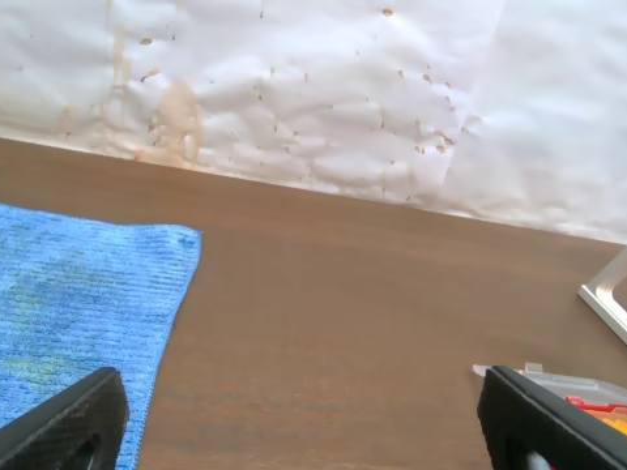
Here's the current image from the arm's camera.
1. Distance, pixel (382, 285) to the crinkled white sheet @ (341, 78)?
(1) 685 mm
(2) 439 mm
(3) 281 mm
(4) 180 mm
3
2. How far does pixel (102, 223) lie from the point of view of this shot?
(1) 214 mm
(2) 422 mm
2
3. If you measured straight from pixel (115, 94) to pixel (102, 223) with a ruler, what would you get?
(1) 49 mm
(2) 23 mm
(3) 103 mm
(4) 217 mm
4
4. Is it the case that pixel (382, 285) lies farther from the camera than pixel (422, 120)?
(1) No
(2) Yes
1
